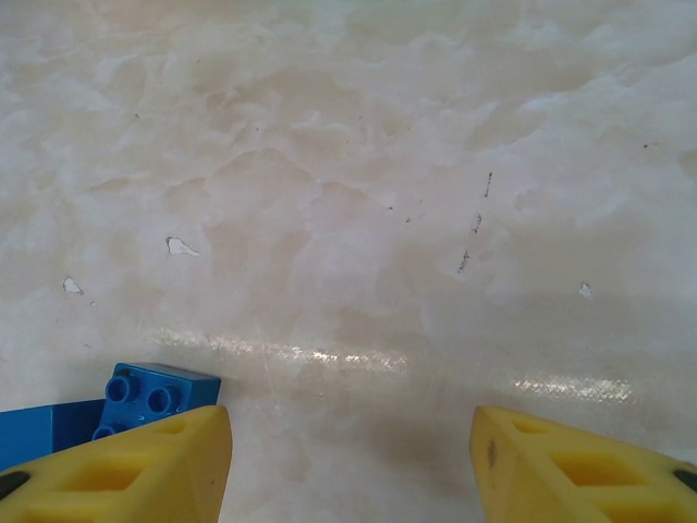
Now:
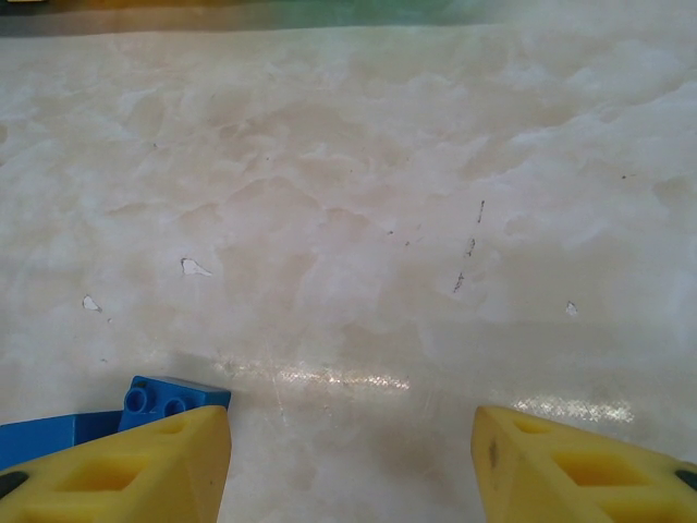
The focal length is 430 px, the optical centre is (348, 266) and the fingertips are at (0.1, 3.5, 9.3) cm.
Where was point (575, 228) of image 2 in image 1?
[591, 202]
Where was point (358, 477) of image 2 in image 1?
[356, 469]
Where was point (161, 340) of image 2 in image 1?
[147, 324]
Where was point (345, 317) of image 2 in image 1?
[342, 299]
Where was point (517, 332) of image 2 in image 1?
[527, 315]
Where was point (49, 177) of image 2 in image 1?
[25, 151]
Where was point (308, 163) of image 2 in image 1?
[301, 134]
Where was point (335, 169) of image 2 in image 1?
[331, 140]
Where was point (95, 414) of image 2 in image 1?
[77, 404]
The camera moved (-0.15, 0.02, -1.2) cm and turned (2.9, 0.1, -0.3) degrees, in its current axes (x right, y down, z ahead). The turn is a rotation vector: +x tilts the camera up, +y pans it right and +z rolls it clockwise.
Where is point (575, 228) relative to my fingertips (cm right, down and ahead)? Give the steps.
Match in image 1: (591, 202)
Lens distortion: small
With the camera's turn undone = (591, 202) rotated by (-2.9, -0.1, 0.3) degrees = (589, 225)
Shift in x = 589 - 575 = 14 px
Pixels from centre = 589 - 348 = 241 px
Depth = (focal length * move right - pixels from centre * move ahead) / shift = (430 * (-0.15) - 241 * (-1.2)) / 14 = (-64.5 - (-289.2)) / 14 = 224.7 / 14 = 16.1 cm
Right of the camera = (x - centre x) * depth / focal length = (575 - 348) * 16.1 / 430 = 8.5 cm
Down from the camera = (y - centre y) * depth / focal length = (228 - 266) * 16.1 / 430 = -1.4 cm
From the fingertips = (right, down, depth) - fingertips = (8.5, -1.4, 16.1) - (0.1, 3.5, 9.3) = (8.4, -4.9, 6.8) cm
Would the fingertips close on that exact spot? no
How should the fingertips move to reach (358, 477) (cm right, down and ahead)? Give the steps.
Match in image 1: (356, 469)
Lens distortion: small
With the camera's turn undone = (356, 469) rotated by (-2.9, -0.1, 0.3) degrees = (354, 496)
Shift in y = 496 - 477 = 19 px
Pixels from centre = 496 - 266 = 230 px
Depth = (focal length * move down - pixels from centre * move ahead) / shift = (430 * 0.02 - 230 * (-1.2)) / 19 = (8.6 - (-276)) / 19 = 284.6 / 19 = 15.0 cm
Right of the camera = (x - centre x) * depth / focal length = (358 - 348) * 15.0 / 430 = 0.3 cm
Down from the camera = (y - centre y) * depth / focal length = (477 - 266) * 15.0 / 430 = 7.4 cm
From the fingertips = (right, down, depth) - fingertips = (0.3, 7.4, 15.0) - (0.1, 3.5, 9.3) = (0.2, 3.9, 5.7) cm
Would the fingertips close on that exact spot? no
